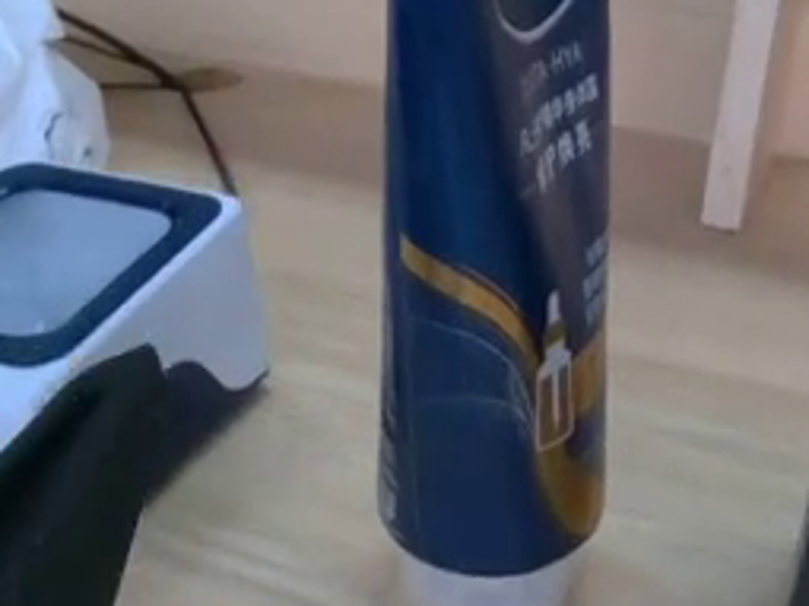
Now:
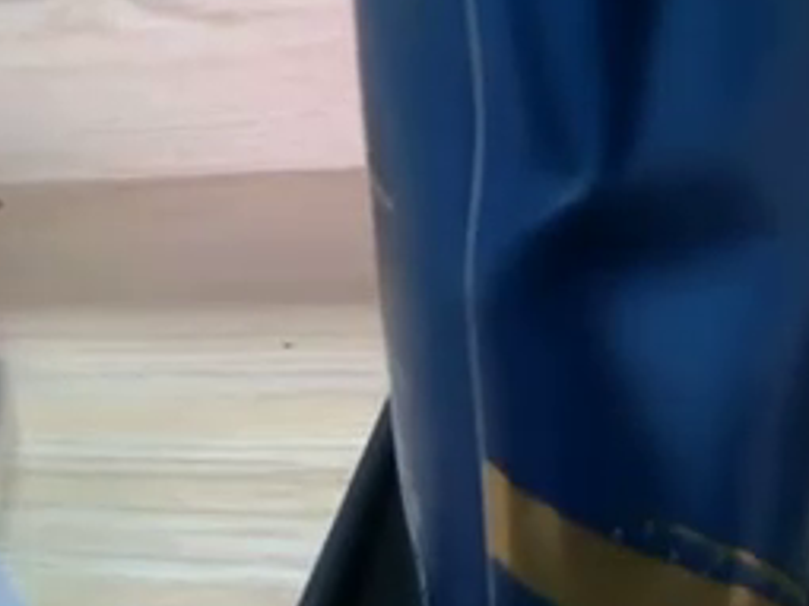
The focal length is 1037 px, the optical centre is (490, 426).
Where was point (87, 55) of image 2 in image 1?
out of view
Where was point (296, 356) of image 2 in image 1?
hidden
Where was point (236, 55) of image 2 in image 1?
hidden
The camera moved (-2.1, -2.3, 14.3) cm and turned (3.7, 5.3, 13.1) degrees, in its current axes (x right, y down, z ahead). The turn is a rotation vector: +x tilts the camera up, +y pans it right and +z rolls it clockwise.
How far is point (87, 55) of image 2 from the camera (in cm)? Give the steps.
In image 1: out of view, so can't triangulate
Depth by eye ≈ 47.1 cm
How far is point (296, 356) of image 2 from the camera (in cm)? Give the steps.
In image 1: hidden, so can't triangulate
Depth by eye ≈ 32.5 cm
